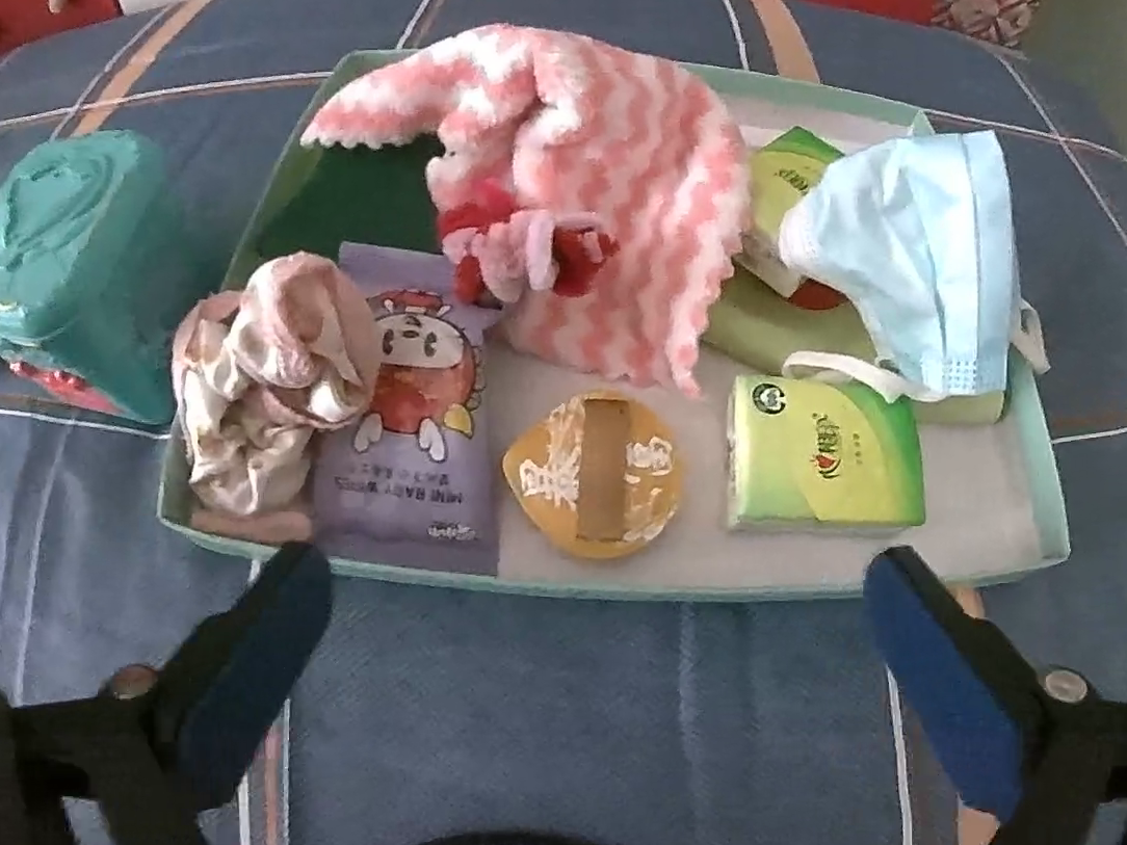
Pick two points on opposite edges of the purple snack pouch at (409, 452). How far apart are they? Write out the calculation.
True span ≈ 9.8 cm
Endpoints: (401, 565), (425, 254)
Span in pixels = √((425 - 401)² + (565 - 254)²) = 312 px
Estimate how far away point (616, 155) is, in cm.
19.8
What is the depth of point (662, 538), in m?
0.20
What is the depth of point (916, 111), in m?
0.28
